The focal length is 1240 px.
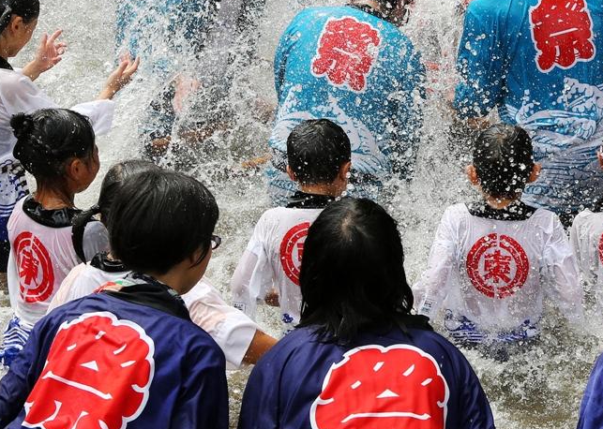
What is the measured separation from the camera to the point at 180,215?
315 cm

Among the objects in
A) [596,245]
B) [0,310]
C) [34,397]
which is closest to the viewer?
[34,397]

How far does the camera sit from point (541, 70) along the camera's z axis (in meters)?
4.86

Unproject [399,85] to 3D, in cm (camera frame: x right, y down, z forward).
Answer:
(39, -52, 495)

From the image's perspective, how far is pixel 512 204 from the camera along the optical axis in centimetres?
423

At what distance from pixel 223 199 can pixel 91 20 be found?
3.05 m

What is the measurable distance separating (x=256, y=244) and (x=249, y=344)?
2.99 feet

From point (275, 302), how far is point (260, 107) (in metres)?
2.38

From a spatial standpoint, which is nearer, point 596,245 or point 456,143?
point 596,245

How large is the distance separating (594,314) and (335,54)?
1.48 meters

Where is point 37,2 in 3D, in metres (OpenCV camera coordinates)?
(-1.04, -0.85, 5.03)

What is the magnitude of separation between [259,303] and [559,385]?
4.07 feet

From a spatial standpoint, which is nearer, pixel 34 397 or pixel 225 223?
pixel 34 397

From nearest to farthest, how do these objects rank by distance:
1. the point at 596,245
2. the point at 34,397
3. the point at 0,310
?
1. the point at 34,397
2. the point at 596,245
3. the point at 0,310

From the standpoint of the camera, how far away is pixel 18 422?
3.07 metres

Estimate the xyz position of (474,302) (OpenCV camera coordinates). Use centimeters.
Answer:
(62, 31, 443)

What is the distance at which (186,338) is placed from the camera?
307cm

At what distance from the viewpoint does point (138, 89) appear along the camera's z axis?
720 centimetres

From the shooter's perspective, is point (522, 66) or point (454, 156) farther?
point (454, 156)

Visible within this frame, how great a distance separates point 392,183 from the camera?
519cm

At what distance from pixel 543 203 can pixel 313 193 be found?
4.07 ft

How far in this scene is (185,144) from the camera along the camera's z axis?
244 inches

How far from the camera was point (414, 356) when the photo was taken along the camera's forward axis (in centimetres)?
295
